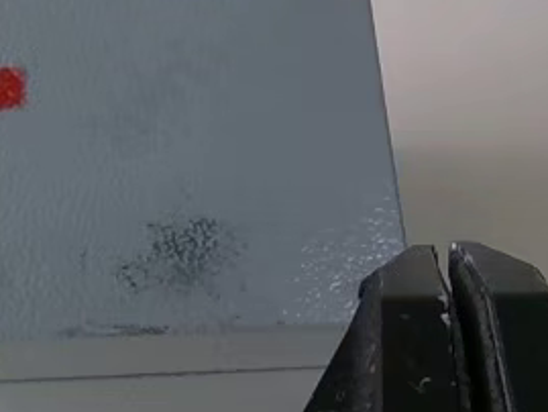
* **viewer distance to the spot at (384, 182):** 13.2cm
* **the spot at (225, 13) depth value:** 15.0cm
* **distance camera to the spot at (318, 194):** 13.0cm
* **camera-to-spot at (379, 153) distance:** 13.5cm
* **the spot at (60, 366) camera distance:** 12.4cm
* **the spot at (117, 227) depth estimate:** 12.7cm
* **the spot at (210, 156) camera distance:** 13.3cm
